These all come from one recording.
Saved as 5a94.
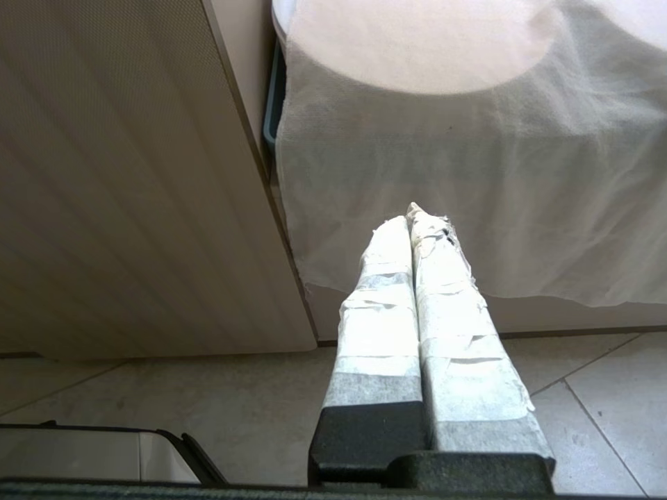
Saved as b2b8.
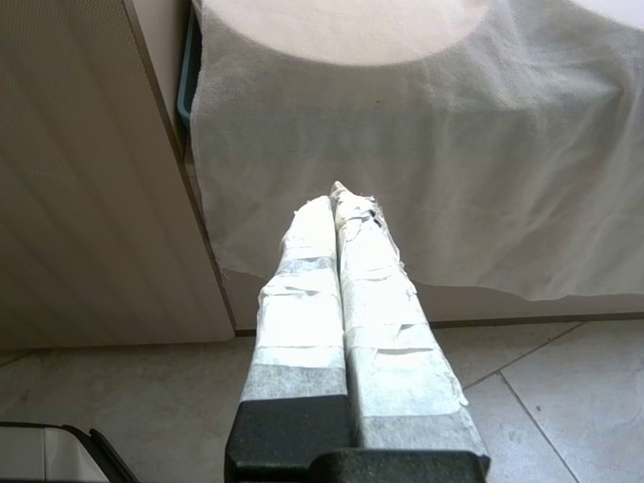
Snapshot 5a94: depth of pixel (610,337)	69 cm.
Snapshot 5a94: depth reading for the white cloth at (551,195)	37 cm.
